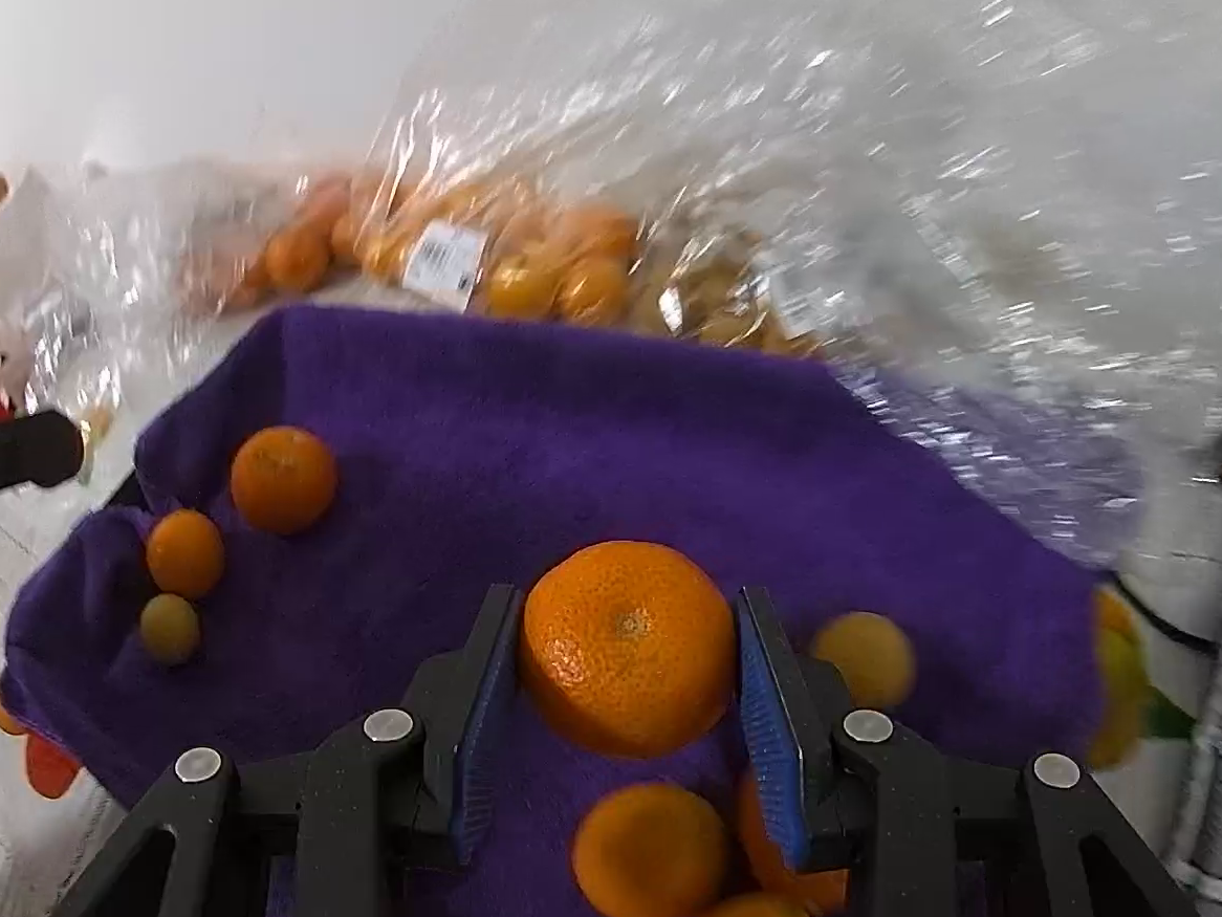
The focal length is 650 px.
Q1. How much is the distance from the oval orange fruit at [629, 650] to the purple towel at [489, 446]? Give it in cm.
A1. roughly 15.2 centimeters

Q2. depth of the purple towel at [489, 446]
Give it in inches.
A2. 9.4 inches from the camera.

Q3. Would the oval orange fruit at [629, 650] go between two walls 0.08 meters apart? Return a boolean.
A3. True

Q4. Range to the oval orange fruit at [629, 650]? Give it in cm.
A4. It's about 10.0 centimeters away.

